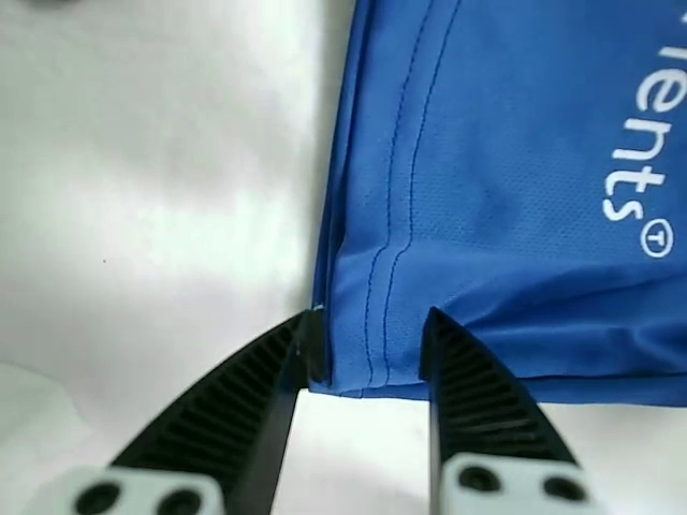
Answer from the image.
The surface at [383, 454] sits 8.5 inches from the camera.
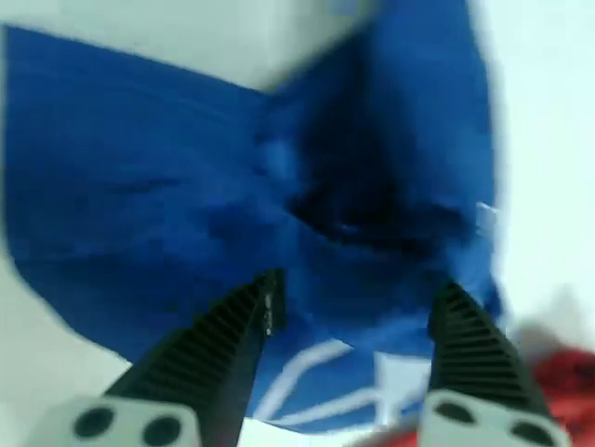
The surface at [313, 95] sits 6.7 inches from the camera.
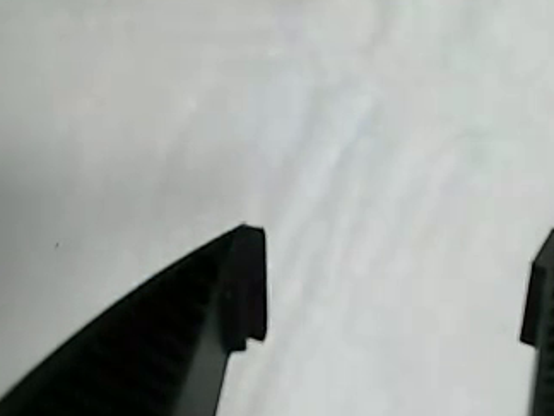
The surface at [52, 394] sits 3.8 inches from the camera.
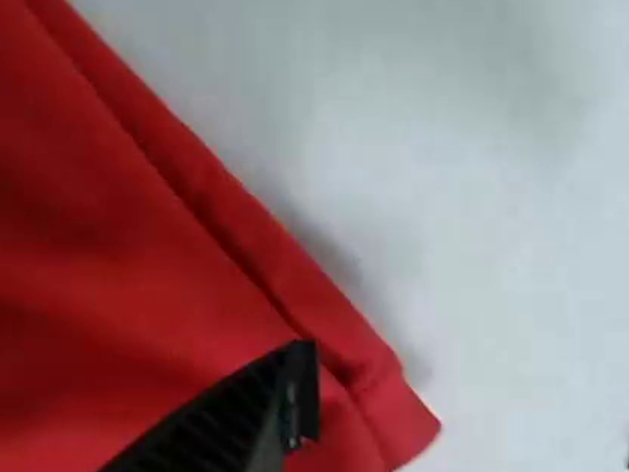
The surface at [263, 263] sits 6.3 inches from the camera.
